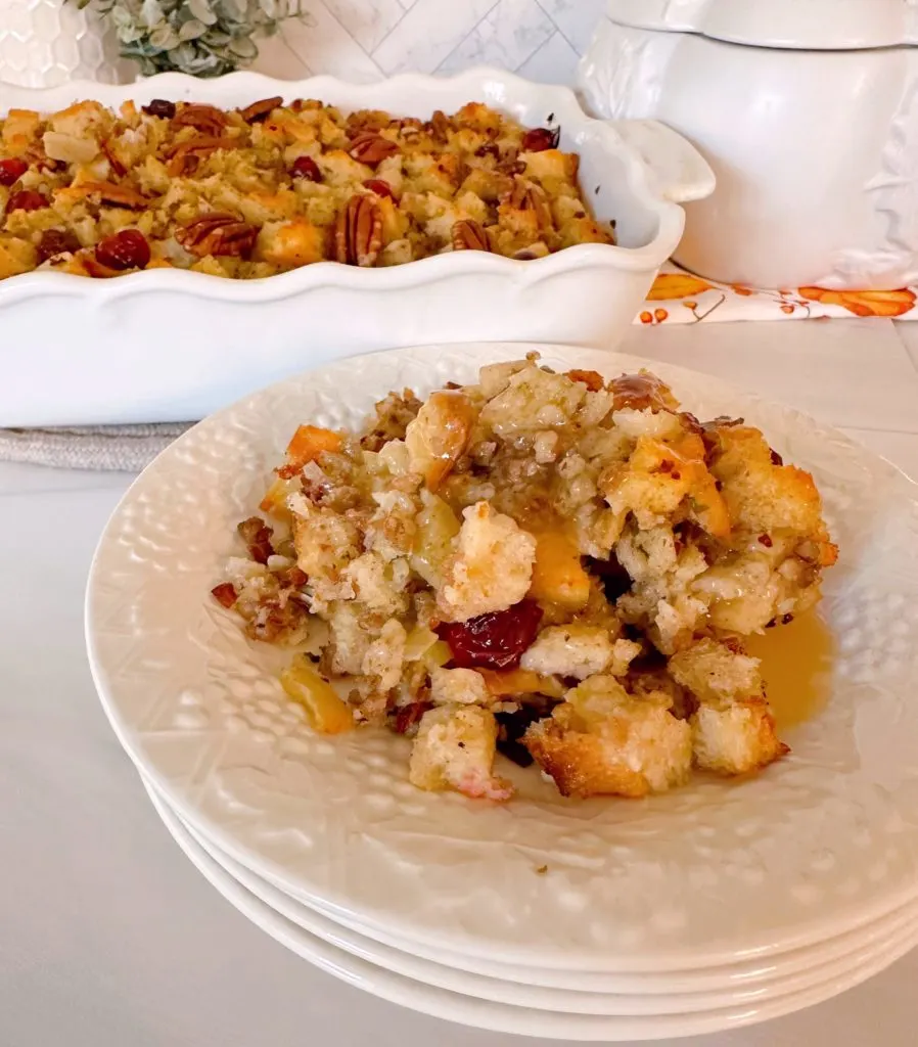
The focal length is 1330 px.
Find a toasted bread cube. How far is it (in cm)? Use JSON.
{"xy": [611, 741], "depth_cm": 28.9}
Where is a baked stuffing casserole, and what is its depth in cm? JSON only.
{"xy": [535, 582], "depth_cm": 31.2}
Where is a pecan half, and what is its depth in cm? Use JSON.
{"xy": [218, 235], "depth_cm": 42.0}
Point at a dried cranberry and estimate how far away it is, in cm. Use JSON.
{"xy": [493, 637], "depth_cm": 30.6}
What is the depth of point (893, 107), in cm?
46.3
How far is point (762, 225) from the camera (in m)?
0.497
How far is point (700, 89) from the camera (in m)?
0.478
